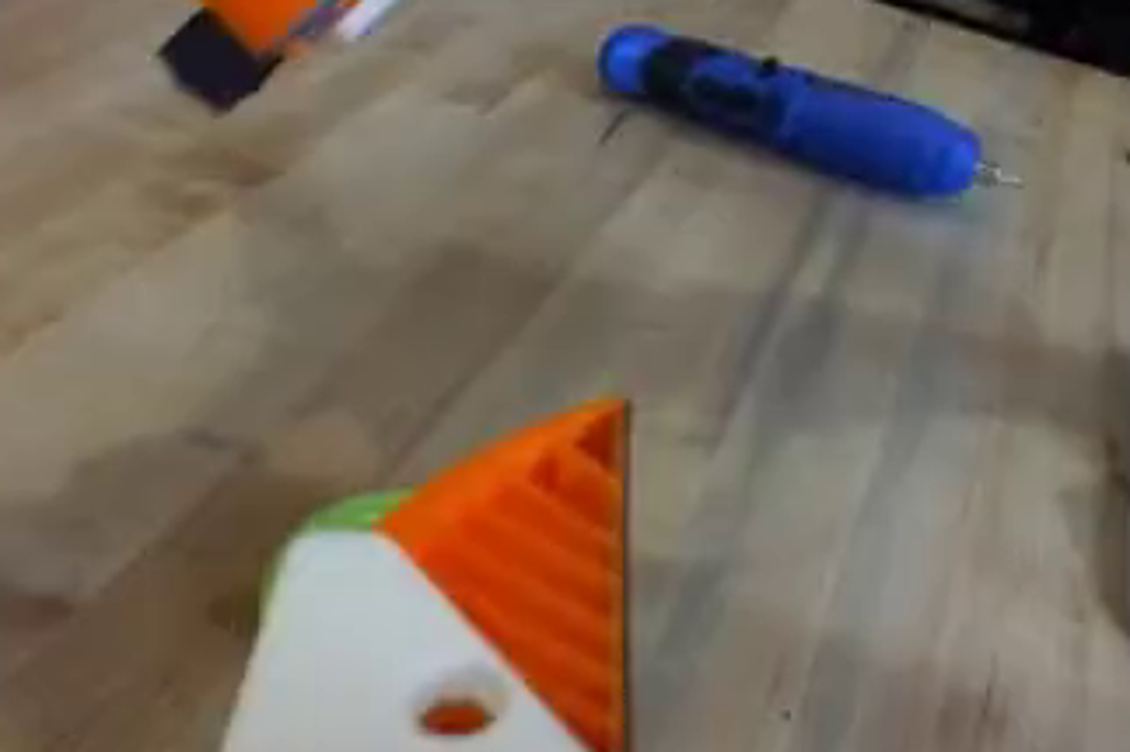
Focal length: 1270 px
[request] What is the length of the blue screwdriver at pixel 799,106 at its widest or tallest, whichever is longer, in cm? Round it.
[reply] 24 cm.
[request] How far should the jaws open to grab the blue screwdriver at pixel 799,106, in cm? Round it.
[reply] 5 cm.
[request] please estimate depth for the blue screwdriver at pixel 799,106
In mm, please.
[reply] 665 mm.
